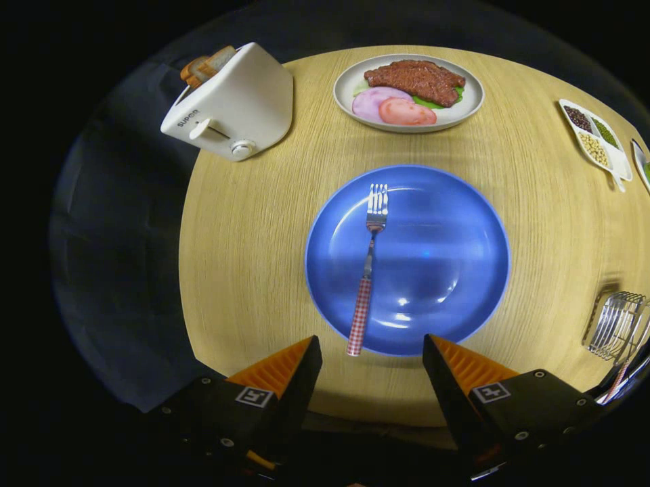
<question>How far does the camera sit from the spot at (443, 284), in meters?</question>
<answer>Looks like 0.198 meters.</answer>
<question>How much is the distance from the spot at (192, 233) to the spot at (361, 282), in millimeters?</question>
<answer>Best guess: 326 millimeters.</answer>
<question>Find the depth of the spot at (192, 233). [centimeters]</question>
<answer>Roughly 36.0 centimeters from the viewpoint.</answer>
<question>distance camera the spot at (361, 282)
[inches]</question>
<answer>Around 8.4 inches.</answer>
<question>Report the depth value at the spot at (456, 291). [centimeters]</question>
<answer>It's 19.2 centimeters away.</answer>
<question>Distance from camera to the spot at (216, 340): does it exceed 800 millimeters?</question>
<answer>No.</answer>
